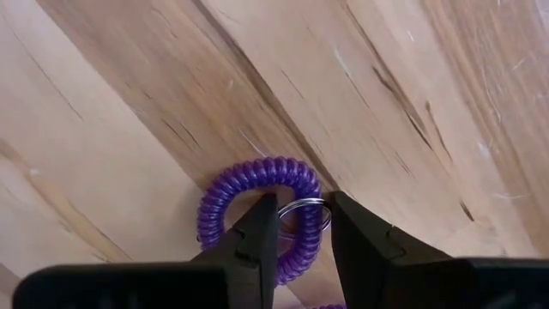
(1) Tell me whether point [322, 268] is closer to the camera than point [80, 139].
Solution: No.
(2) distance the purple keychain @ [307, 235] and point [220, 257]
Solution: Roughly 2.1 inches.
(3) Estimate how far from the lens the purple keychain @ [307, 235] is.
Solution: Roughly 4.2 inches.
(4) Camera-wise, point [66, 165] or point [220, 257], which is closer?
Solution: Point [220, 257].
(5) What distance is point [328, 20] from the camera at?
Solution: Roughly 3.6 inches.
